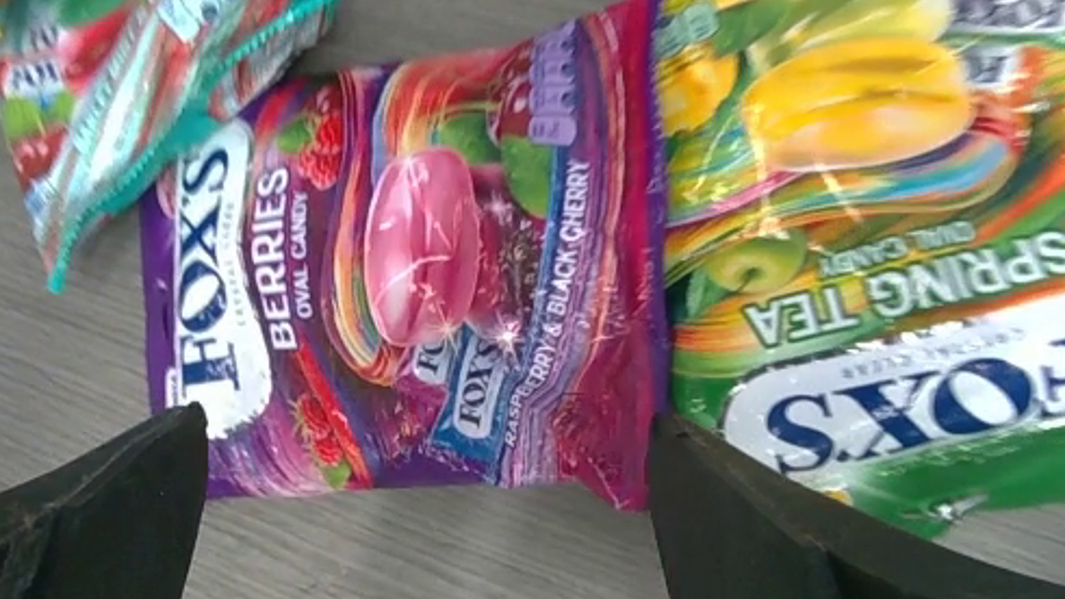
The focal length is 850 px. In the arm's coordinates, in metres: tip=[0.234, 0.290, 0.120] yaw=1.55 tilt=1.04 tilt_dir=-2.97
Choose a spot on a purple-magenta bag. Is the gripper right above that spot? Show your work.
Purple-magenta bag: at (413, 259)
Where the gripper would land: (517, 440)
Error right in the picture ~ -0.025 m
Error up in the picture ~ 0.046 m
Picture right, in the arm's axes = (cos(yaw), sin(yaw)) = (cos(1.55), sin(1.55)) = (0.021, 1.000)
Picture up, in the arm's axes = (-sin(yaw), cos(yaw)) = (-1.000, 0.021)
Move = error right * picture right + error up * picture up = -0.025 * (0.021, 1.000) + 0.046 * (-1.000, 0.021) = (-0.047, -0.024) m
New position = tip + move = (0.234, 0.290) + (-0.047, -0.024) = (0.187, 0.266) m
Distance to move = sqrt((-0.047)**2 + (-0.024)**2) = 0.053 m
Lined up (within 0.02 m)? 0.053 >= 0.02, so no
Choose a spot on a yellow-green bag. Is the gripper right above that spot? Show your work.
Yellow-green bag: at (890, 183)
Where the gripper would land: (517, 440)
Error right in the picture ~ 0.091 m
Error up in the picture ~ 0.059 m
Picture right, in the arm's axes = (cos(yaw), sin(yaw)) = (cos(1.55), sin(1.55)) = (0.021, 1.000)
Picture up, in the arm's axes = (-sin(yaw), cos(yaw)) = (-1.000, 0.021)
Move = error right * picture right + error up * picture up = 0.091 * (0.021, 1.000) + 0.059 * (-1.000, 0.021) = (-0.057, 0.092) m
New position = tip + move = (0.234, 0.290) + (-0.057, 0.092) = (0.177, 0.382) m
Distance to move = sqrt((-0.057)**2 + 0.092**2) = 0.108 m
Lined up (within 0.02 m)? 0.108 >= 0.02, so no
